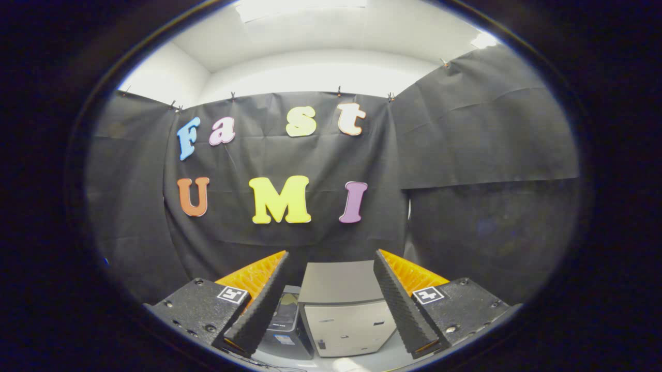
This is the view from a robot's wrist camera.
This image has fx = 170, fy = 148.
Question: From this vantage point, how far off is the black cloth wall located at [465, 154]?
Answer: The black cloth wall located at [465, 154] sits about 45.9 cm away.

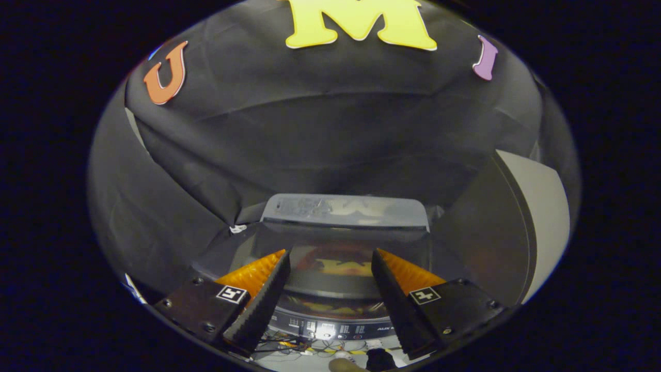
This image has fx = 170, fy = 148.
Question: From this vantage point, how far off is the spot at [230, 176]?
Answer: The spot at [230, 176] sits about 45.1 cm away.

